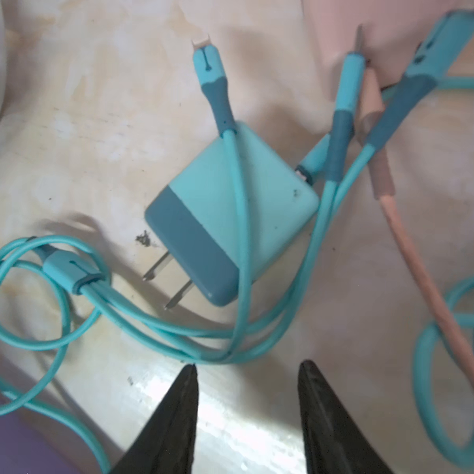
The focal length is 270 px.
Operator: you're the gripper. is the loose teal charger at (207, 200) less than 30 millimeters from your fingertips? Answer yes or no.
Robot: no
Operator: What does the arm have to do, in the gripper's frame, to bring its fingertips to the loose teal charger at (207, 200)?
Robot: 12 millimeters to the left; 56 millimeters up; 18 millimeters forward
